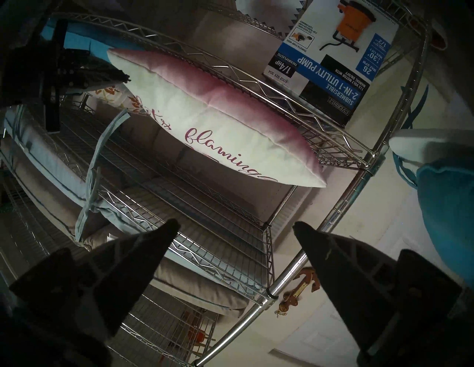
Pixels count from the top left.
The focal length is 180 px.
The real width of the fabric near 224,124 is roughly 6 inches.
